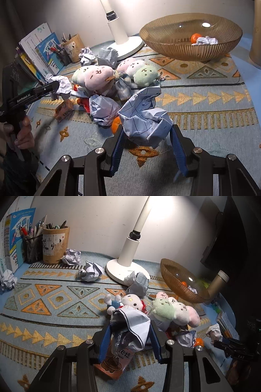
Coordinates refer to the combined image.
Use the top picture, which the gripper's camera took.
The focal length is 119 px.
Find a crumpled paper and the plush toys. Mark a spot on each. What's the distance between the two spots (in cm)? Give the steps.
Crumpled paper: at (145, 120), depth ~ 11.2 cm
Plush toys: at (139, 71), depth ~ 23.5 cm
Difference in the image plane ~ 7.3 cm
Depth difference = 23.5 - 11.2 = 12.3 cm
Distance = sqrt(difference in the image plane**2 + depth difference**2) = sqrt(7.3**2 + 12.3**2) = 14.3 cm
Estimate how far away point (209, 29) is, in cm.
30.3
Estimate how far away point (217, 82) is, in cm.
20.1
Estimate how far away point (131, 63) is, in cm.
26.8
